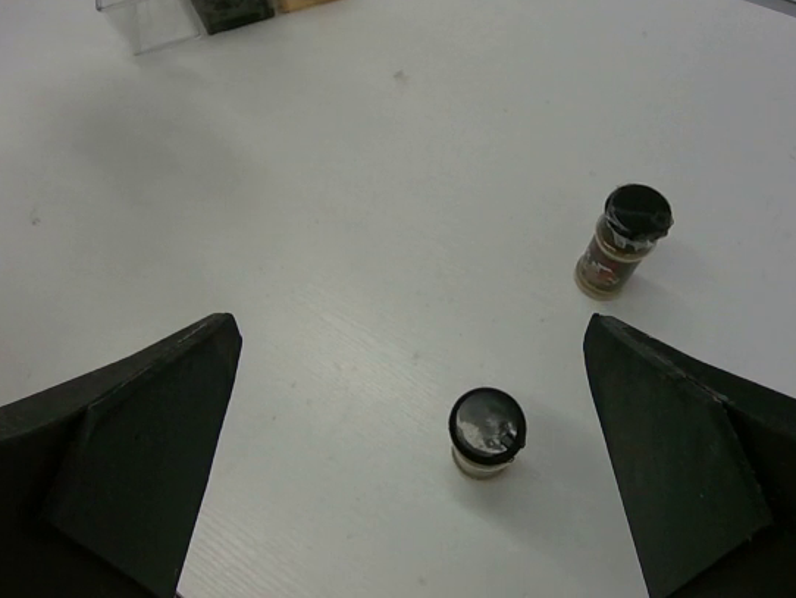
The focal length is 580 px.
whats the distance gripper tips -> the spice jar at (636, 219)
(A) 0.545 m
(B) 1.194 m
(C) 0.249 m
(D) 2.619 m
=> C
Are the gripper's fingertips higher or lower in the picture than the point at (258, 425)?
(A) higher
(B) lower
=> A
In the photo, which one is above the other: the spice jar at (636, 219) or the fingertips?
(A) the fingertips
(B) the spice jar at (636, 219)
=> B
